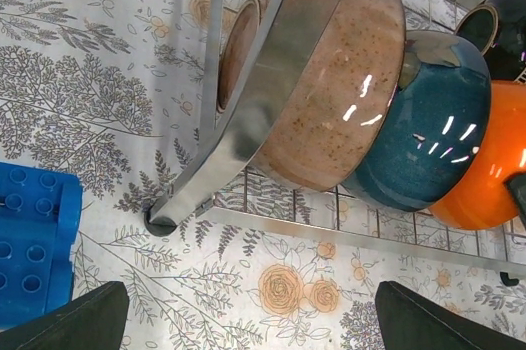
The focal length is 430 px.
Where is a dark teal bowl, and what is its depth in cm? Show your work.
Location: (424, 149)
Opposite edges: (392, 207), (465, 40)
Apparent span = √((465 − 392)² + (207 − 40)²) = 182 px
Physical span ≈ 10.9 cm
Distance from the camera = focal length × physical span / apparent span = 430 × 10.9 / 182 = 25.8 cm
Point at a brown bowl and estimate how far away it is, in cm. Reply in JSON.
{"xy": [315, 147], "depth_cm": 21.9}
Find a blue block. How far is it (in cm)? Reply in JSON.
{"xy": [15, 269], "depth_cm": 22.3}
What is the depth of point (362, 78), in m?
0.20
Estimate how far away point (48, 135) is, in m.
0.28
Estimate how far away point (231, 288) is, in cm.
31.7
